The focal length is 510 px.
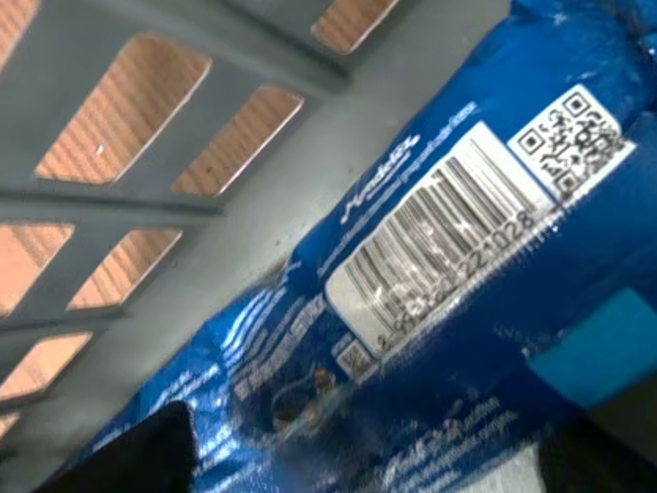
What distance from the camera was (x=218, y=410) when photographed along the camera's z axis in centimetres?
10.4

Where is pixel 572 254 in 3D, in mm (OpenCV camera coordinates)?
(32, 1, 65)

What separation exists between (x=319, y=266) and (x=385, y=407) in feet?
0.08

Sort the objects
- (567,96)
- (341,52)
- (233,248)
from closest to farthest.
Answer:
(567,96) → (341,52) → (233,248)

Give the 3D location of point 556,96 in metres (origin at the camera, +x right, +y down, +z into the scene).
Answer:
(0.031, -0.020, 0.066)

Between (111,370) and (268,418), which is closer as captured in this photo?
(268,418)

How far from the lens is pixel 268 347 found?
0.10 meters

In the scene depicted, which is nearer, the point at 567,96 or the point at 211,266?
the point at 567,96

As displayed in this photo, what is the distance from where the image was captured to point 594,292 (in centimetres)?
6.5

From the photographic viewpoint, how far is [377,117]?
0.10m

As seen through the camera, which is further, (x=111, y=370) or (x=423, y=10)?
(x=111, y=370)

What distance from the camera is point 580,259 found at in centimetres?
6.5

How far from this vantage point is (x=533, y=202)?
0.220 feet

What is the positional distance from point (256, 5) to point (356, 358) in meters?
0.05

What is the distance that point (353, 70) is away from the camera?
9.3cm

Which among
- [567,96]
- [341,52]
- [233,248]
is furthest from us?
[233,248]

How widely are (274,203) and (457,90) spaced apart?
46 mm

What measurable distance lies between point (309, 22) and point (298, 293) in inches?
1.72

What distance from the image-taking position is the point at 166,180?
0.09 m

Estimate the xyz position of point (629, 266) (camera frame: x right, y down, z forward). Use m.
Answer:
(0.039, 0.003, 0.064)

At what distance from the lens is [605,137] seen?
0.208 ft

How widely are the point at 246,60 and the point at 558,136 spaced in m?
0.04

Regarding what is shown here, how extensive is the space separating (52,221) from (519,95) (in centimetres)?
7.0
